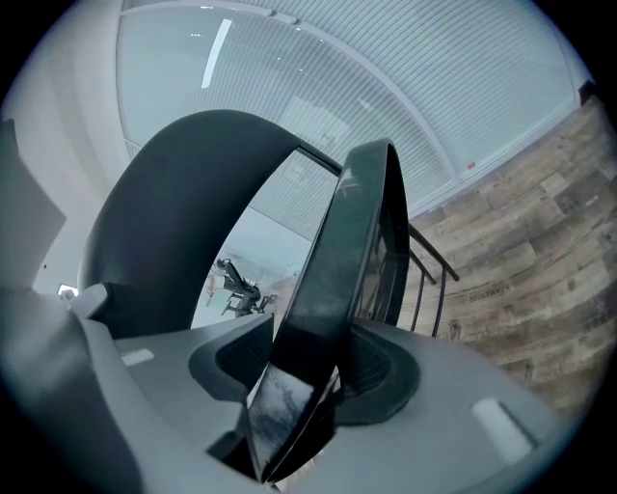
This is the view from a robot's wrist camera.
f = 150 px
Between the spot at pixel 235,305 and the spot at pixel 206,250, which is at greater depth?
I think the spot at pixel 235,305.
Between the spot at pixel 415,158 and the spot at pixel 201,184, which is at greater depth?
I think the spot at pixel 415,158.
Between the spot at pixel 440,231 and the spot at pixel 432,295, which is at greater depth?
I think the spot at pixel 440,231.
Guess how far the spot at pixel 207,164 is from the lens.
Estimated at 15.1 cm.
how far is it the spot at pixel 207,164 to the spot at pixel 440,231
I get 98.4 cm.
Please give distance of the spot at pixel 415,158 from the spot at pixel 206,250.
It comes to 89.9 cm.
